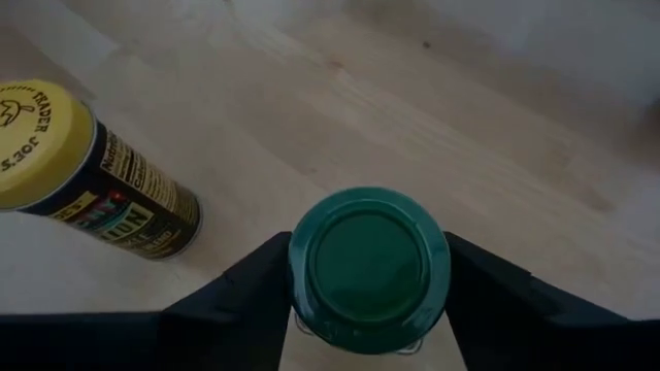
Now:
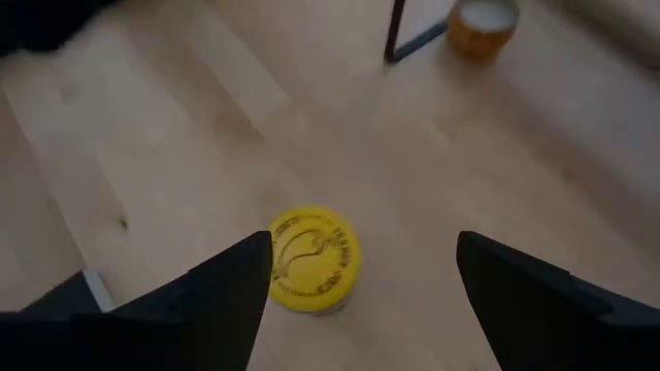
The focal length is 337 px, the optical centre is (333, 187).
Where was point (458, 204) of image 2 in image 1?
[314, 104]
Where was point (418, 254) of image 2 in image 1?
[275, 165]
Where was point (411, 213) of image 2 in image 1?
[264, 126]
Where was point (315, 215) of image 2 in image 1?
[12, 87]
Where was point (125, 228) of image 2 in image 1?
out of view
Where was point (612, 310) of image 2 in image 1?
on the gripper
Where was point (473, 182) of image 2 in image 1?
[329, 78]
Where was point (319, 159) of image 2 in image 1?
[158, 98]
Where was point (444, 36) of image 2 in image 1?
out of view
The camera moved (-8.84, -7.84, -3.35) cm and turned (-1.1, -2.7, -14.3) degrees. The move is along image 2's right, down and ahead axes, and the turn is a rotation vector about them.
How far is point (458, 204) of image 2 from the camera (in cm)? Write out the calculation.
Same point in image 1: (314, 104)
Lens distortion: small
Without the rotation = (314, 104) rotated by (1.1, 2.7, 14.3) degrees = (352, 97)
Parallax in y = 97 - 204 = -107 px
Pixels from centre = 97 - 187 = -90 px
Depth = (focal length × move down - pixels from centre × move ahead) / parallax = (337 × (-7.84) - (-90) × (-3.35)) / (-107) = (-2642.08 - 301.5) / (-107) = -2943.58 / (-107) = 27.5 cm
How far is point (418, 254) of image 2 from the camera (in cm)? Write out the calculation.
Same point in image 1: (275, 165)
Lens distortion: small
Without the rotation = (275, 165) rotated by (1.1, 2.7, 14.3) degrees = (299, 147)
Parallax in x = 299 - 418 = -119 px
Pixels from centre = 299 - 333 = -34 px
Depth = (focal length × move right - pixels from centre × move ahead) / parallax = (337 × (-8.84) - (-34) × (-3.35)) / (-119) = (-2979.08 - 113.9) / (-119) = -3092.98 / (-119) = 26.0 cm
